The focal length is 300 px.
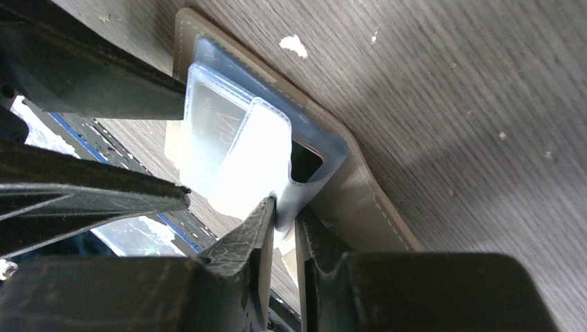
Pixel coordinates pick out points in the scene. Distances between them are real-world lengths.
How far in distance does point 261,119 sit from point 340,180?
0.040 metres

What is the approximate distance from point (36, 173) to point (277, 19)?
0.273 feet

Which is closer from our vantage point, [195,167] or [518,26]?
[518,26]

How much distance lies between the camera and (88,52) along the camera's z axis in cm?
10.2

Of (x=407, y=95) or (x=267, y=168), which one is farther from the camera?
(x=267, y=168)

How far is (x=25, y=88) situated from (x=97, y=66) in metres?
0.037

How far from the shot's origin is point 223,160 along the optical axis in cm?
14.0

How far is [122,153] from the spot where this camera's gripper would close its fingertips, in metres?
0.174

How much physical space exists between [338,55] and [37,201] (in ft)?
0.340

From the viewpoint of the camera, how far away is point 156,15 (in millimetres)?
124

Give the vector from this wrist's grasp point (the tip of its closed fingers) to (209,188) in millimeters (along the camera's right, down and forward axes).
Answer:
(-41, -8, 16)

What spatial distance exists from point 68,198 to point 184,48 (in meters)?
0.072

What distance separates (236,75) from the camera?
11.6 centimetres

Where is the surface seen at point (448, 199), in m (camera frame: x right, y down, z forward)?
(0.056, 0.011, 0.105)

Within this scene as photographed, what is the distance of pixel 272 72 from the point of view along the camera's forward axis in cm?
11.0

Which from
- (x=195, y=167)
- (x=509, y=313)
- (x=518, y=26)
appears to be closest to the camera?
(x=509, y=313)

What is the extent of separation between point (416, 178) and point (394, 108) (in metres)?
0.029

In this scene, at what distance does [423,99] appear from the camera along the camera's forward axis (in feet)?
0.286

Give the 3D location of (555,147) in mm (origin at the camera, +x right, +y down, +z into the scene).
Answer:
(69, -6, 77)

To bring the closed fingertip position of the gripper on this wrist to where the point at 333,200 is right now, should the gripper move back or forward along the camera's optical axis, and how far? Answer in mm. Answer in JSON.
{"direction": "back", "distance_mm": 23}

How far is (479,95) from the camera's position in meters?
0.079

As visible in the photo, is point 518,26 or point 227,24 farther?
point 227,24

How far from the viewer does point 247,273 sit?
6.5cm

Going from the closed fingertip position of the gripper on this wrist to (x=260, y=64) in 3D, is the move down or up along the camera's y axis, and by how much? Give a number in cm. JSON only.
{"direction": "up", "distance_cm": 5.7}

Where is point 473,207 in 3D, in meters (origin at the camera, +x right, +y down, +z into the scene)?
(0.063, 0.013, 0.102)

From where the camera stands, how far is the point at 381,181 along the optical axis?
0.117 m

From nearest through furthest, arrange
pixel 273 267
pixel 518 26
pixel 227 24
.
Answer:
pixel 518 26 → pixel 227 24 → pixel 273 267
